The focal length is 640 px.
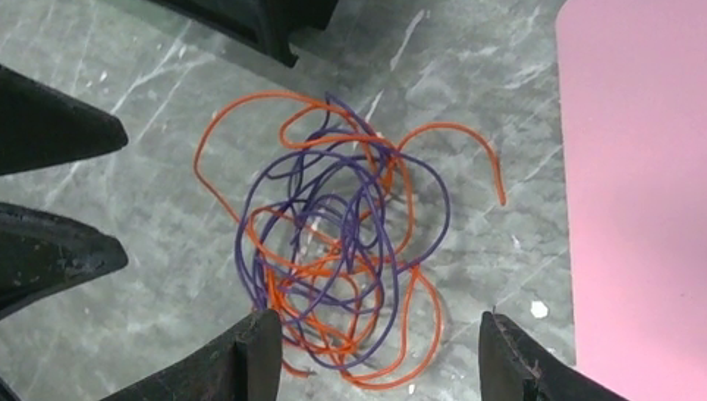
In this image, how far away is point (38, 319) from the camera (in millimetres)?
420

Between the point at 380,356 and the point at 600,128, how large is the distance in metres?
0.14

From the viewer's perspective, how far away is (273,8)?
290 mm

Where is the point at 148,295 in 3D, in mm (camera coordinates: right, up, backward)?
(-117, -55, -373)

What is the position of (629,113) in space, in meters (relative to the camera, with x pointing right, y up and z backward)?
(0.110, 0.034, -0.248)

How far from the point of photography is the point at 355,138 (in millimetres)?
306

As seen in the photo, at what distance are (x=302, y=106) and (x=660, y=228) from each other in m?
0.18

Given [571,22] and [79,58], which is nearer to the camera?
[571,22]

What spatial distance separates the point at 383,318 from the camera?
29.3 centimetres

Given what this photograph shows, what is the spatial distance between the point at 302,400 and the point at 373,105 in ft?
0.49

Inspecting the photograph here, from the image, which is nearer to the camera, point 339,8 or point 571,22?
point 571,22

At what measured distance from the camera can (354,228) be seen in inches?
12.00

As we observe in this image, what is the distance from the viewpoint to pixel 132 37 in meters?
0.41

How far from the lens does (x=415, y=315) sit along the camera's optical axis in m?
0.28

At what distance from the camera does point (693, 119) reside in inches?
9.29

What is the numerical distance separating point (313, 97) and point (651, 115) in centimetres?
16.4

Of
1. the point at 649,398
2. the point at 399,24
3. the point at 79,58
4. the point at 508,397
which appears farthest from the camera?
the point at 79,58

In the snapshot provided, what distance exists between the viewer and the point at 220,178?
1.170ft

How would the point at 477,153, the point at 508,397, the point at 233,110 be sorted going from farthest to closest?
1. the point at 233,110
2. the point at 477,153
3. the point at 508,397

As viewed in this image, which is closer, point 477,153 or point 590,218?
point 590,218

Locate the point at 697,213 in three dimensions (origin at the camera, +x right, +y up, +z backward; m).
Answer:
(0.130, -0.005, -0.230)

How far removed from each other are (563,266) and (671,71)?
87 millimetres

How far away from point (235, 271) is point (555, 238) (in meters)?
0.17
